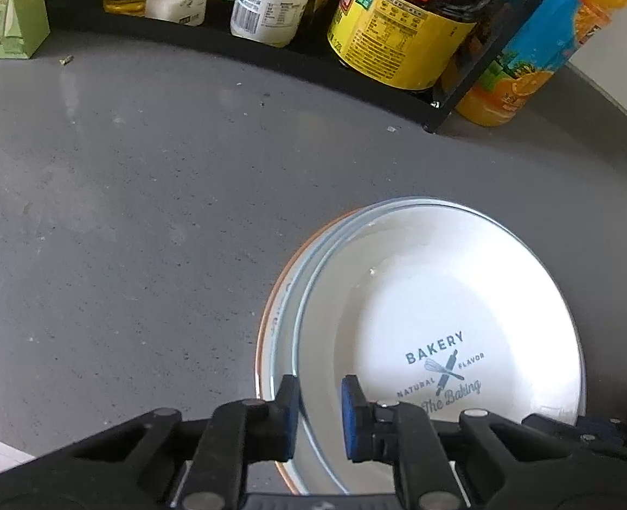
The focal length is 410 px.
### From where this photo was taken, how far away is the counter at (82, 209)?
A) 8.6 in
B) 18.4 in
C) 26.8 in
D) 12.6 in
A

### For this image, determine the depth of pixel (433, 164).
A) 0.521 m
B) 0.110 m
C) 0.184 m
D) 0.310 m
D

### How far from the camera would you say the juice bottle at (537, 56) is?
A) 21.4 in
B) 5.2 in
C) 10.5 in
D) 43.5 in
C

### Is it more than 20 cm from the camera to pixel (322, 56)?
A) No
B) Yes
B

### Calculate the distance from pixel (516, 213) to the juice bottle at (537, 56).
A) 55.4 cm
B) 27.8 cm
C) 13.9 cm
C

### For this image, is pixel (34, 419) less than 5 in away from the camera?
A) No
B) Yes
A

